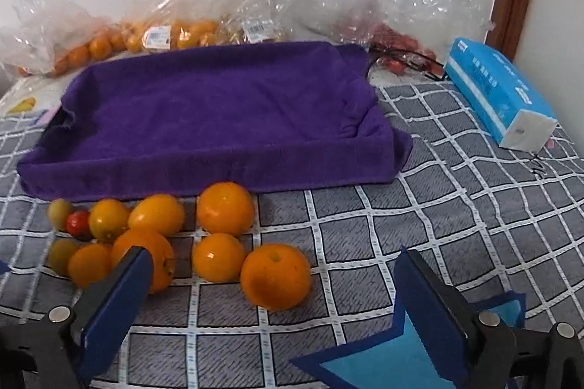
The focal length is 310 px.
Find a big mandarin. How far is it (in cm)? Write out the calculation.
Pixel: (274, 278)
Opposite edges: (240, 281), (310, 272)
Span in pixels = √((310 − 240)² + (281 − 272)²) = 71 px
Actual span ≈ 4.1 cm
Depth = focal length × actual span / span in pixels = 310 × 4.1 / 71 = 17.9 cm
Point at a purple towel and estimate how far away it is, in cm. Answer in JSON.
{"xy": [268, 118], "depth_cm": 30.6}
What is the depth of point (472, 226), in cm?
19.8
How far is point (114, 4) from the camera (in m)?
0.48
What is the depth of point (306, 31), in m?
0.41
